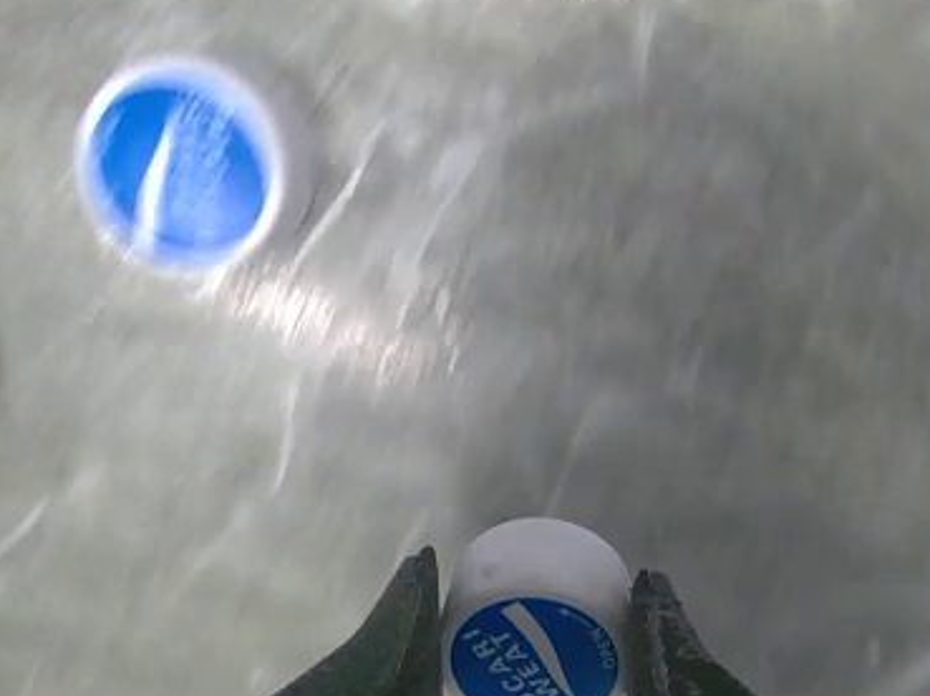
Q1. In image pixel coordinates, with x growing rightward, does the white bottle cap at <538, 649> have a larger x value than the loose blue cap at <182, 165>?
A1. yes

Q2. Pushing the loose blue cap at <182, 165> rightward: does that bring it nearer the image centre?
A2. yes

